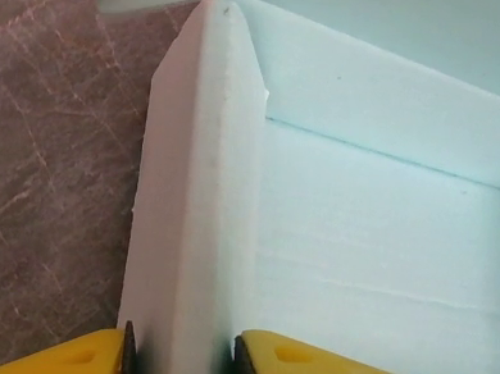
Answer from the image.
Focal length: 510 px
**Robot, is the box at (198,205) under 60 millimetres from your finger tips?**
yes

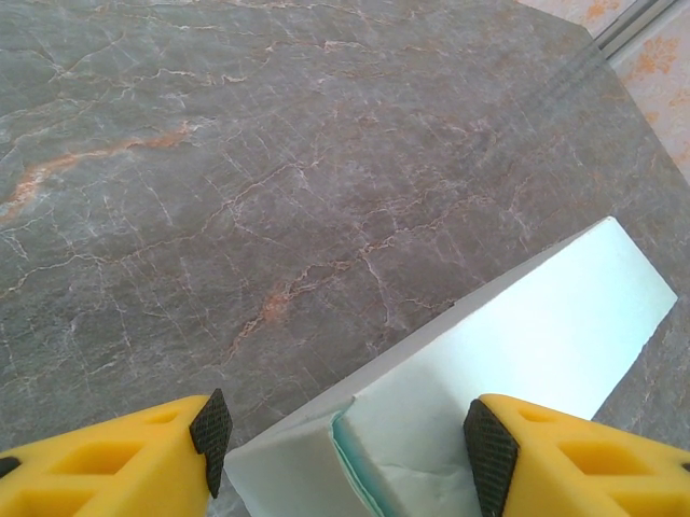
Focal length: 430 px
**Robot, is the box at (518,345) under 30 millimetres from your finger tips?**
no

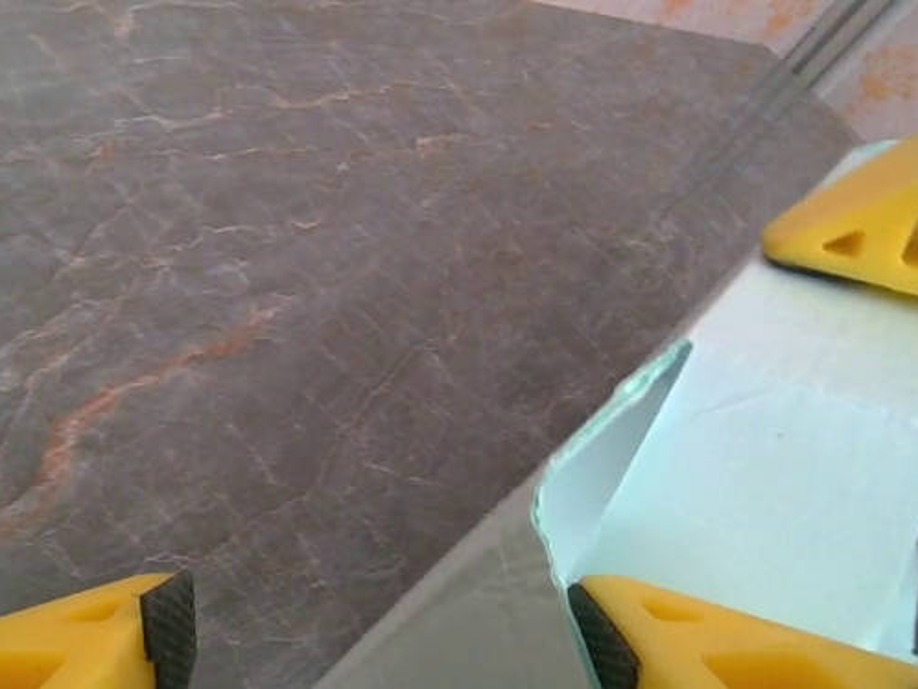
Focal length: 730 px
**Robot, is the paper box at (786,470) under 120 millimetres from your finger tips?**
yes

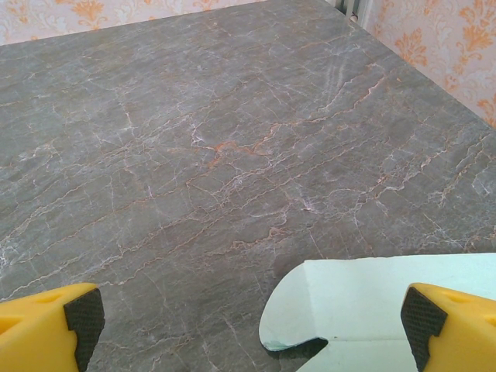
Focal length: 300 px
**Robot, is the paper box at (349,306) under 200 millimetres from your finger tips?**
yes

